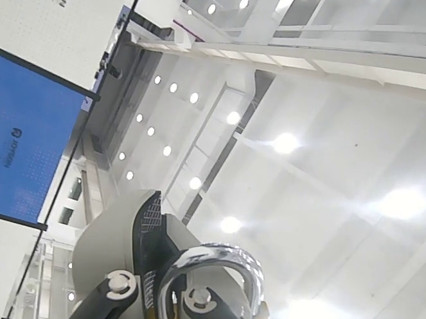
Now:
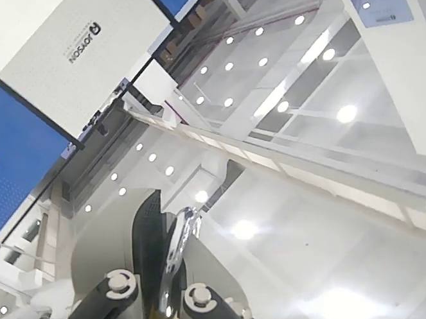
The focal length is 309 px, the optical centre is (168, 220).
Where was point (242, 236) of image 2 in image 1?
[283, 150]
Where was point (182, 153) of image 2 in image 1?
[203, 75]
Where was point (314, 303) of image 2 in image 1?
[371, 205]
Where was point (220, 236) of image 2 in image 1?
[259, 155]
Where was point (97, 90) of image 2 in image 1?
[98, 28]
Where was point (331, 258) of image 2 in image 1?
[386, 155]
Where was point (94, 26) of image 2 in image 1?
out of view
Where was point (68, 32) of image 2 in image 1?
out of view
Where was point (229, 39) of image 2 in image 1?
out of view
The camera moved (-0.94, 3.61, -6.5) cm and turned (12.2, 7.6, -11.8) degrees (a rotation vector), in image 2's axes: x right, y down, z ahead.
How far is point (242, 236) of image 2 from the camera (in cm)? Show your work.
Match in image 1: (283, 150)
Lens distortion: small
Without the rotation = (283, 150) rotated by (-12.2, -7.6, 11.8) degrees = (241, 237)
Shift in x = 241 - 242 = -1 px, too small to triangulate
Estimated depth ≈ 876.0 cm
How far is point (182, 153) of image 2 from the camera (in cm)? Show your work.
Match in image 1: (203, 75)
Lens distortion: small
Without the rotation = (203, 75) rotated by (-12.2, -7.6, 11.8) degrees = (181, 155)
Shift in y = 155 - 153 = 2 px, too small to triangulate
Estimated depth ≈ 1088.0 cm
